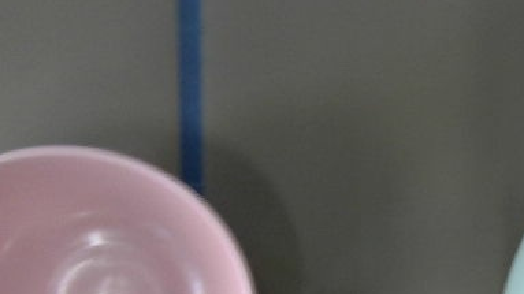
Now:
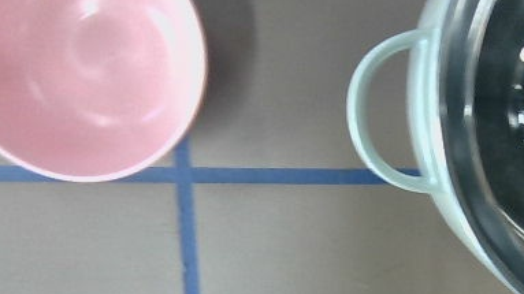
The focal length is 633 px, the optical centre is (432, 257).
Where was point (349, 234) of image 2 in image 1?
out of view
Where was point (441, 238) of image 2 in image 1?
out of view
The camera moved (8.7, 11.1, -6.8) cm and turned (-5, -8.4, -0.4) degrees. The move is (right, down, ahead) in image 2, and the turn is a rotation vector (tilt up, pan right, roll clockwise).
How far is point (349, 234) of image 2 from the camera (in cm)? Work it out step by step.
Same point in image 1: out of view, so can't triangulate
Depth by eye ~ 41.2 cm
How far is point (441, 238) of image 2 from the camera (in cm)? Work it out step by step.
Same point in image 1: out of view, so can't triangulate
Depth by eye ~ 41.8 cm
